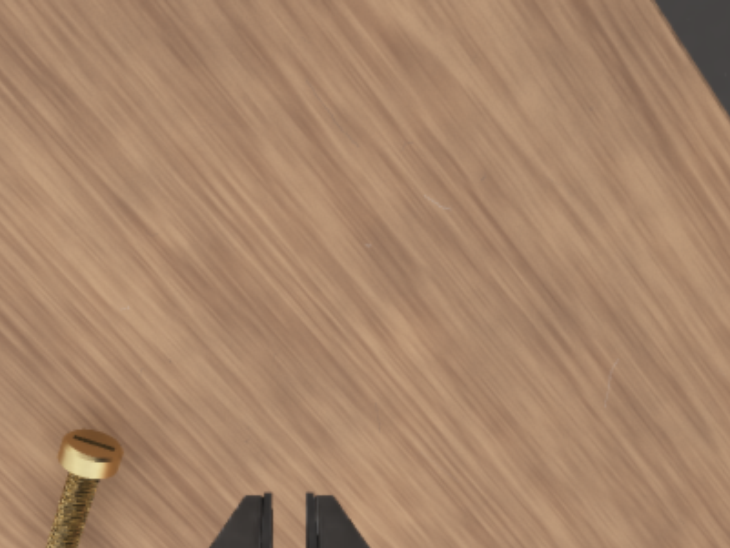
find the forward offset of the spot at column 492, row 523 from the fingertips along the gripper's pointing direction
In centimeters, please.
14 centimeters from the fingertips.

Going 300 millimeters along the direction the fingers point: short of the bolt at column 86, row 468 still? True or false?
false

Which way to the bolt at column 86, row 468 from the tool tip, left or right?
The bolt at column 86, row 468? left.

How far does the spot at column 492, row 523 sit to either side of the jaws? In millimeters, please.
Looks like 82 millimeters right.

